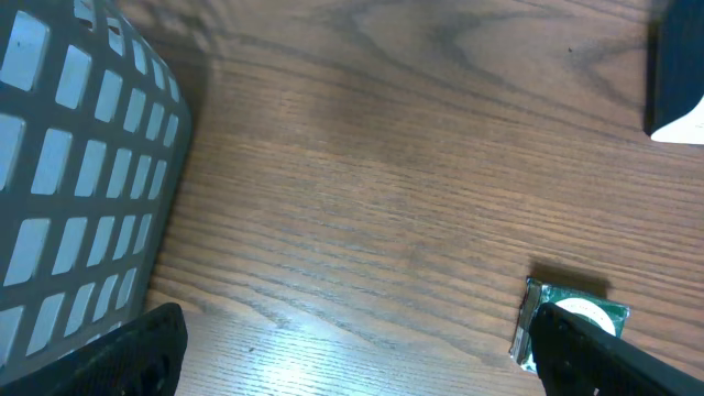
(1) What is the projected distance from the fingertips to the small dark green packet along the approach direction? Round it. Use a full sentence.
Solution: Along the gripper's pointing direction, the small dark green packet lies ahead of the fingertips by 5 in.
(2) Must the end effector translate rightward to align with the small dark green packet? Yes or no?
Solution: Yes.
